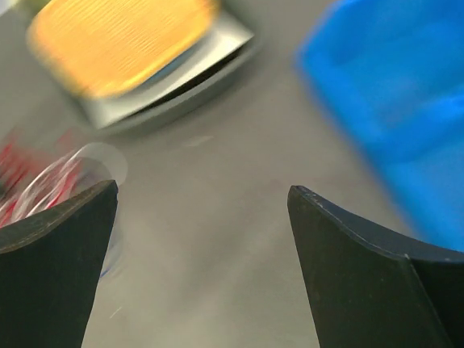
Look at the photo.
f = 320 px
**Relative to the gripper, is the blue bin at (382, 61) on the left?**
No

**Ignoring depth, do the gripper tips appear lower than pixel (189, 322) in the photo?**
No

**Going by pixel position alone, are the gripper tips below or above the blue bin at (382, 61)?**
Below

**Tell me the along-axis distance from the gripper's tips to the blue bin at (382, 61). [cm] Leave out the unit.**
27.0

